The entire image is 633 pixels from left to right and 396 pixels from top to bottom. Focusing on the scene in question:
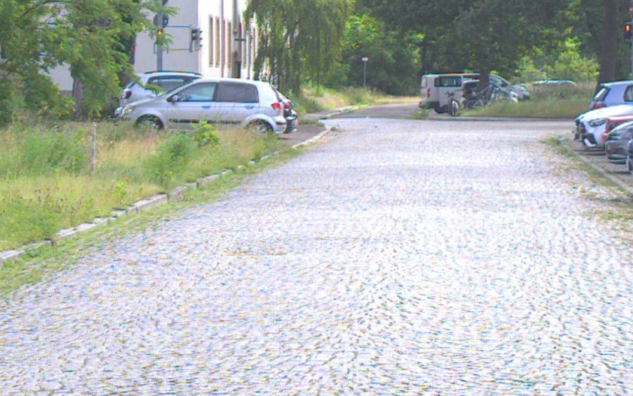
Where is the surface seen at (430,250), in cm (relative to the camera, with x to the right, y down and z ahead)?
(99, 45, 2225)

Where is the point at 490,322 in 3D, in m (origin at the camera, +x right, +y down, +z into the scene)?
(1.04, 0.74, 15.43)

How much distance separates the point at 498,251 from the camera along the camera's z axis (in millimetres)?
22031

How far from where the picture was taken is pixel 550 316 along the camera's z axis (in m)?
16.0

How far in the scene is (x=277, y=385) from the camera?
40.5 ft

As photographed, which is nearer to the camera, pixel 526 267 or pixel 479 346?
pixel 479 346

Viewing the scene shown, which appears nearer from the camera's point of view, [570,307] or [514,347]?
[514,347]

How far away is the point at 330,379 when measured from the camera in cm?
1243

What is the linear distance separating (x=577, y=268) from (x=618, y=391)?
7.98m

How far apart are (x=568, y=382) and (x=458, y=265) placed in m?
7.88

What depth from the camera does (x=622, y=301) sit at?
17253 mm

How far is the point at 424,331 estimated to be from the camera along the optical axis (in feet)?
48.7

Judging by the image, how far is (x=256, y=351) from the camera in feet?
46.2

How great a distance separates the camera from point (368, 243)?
75.4 feet

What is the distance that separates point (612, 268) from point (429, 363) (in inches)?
287

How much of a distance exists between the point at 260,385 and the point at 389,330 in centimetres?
254

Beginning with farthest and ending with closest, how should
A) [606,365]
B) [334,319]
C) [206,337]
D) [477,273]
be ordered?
1. [477,273]
2. [334,319]
3. [206,337]
4. [606,365]

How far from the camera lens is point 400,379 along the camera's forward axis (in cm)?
1236

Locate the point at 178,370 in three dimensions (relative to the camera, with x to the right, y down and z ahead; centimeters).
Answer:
(-71, 88, 1315)

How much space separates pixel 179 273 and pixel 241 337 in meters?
5.36

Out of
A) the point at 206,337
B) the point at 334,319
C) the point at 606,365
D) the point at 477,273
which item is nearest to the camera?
the point at 606,365

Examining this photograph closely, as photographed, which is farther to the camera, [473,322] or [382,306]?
[382,306]

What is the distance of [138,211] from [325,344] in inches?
574
